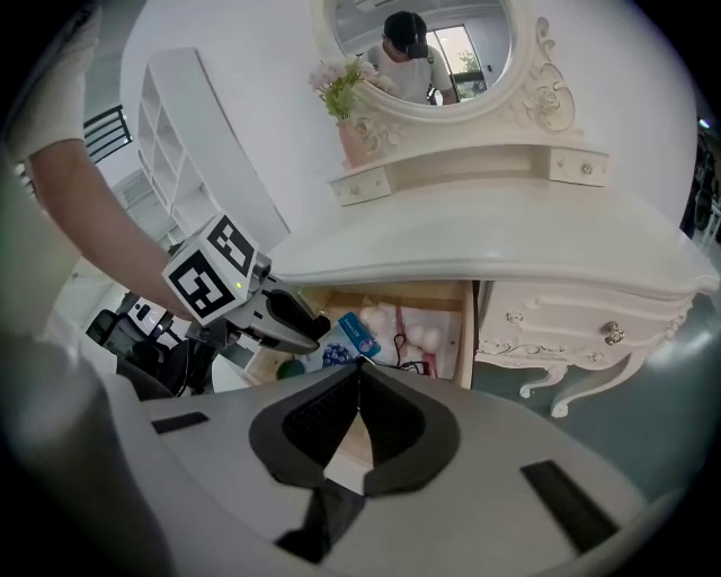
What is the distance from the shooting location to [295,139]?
19.61 inches

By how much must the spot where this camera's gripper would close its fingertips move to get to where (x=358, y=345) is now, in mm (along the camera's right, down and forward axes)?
(1, 51, 179)

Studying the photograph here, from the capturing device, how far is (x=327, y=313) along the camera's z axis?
37.4 centimetres

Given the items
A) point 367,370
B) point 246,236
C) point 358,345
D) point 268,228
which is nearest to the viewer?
point 367,370

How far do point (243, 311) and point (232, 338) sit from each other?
0.117 ft

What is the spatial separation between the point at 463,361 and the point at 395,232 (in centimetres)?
20.0

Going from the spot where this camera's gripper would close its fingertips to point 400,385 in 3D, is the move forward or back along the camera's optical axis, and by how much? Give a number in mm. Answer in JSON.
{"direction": "back", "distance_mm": 29}

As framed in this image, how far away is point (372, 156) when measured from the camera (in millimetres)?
401

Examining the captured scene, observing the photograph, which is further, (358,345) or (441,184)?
(441,184)

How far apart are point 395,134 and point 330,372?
0.558 metres

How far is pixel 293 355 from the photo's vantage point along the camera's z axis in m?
0.299

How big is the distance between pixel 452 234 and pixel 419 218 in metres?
0.084

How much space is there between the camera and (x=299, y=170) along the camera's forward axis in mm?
597

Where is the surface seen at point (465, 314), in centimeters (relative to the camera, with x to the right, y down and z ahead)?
(12.6, 3.6, 18.8)

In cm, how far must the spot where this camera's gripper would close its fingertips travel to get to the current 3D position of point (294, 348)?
12.0

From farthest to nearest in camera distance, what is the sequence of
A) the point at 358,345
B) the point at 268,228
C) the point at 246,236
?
the point at 268,228 > the point at 358,345 > the point at 246,236

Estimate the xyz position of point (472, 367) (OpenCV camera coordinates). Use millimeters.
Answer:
(109, 82, 142)

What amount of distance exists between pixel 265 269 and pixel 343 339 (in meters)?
0.185

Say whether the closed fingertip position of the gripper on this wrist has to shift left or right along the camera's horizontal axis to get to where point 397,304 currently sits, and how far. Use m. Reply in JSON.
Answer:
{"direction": "right", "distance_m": 0.073}

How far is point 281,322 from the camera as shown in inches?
7.38

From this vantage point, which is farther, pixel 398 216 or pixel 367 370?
pixel 398 216

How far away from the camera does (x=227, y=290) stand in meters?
0.118

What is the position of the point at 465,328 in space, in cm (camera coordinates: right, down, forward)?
(11.8, 4.9, 17.5)

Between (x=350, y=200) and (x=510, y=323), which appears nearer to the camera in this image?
(x=510, y=323)

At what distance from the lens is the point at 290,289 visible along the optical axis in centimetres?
23.8

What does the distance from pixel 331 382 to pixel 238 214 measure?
845mm

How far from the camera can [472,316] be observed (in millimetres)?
178
